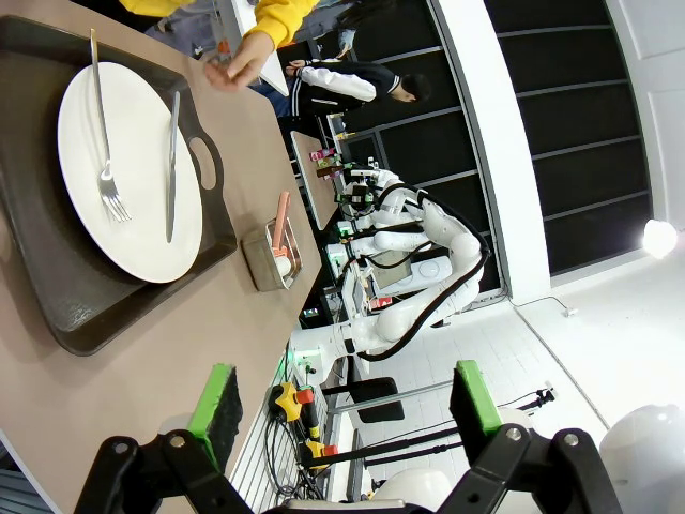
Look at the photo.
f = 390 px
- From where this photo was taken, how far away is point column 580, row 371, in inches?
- That's 116.8 in.
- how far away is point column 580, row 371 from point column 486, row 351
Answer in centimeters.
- Straight line: 112.9 cm.
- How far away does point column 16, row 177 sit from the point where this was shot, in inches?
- Its depth is about 8.8 in.
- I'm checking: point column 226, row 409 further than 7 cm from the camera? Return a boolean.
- true
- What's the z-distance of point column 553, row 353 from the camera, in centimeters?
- 336.4 cm from the camera.
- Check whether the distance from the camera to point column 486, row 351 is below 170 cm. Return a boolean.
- false
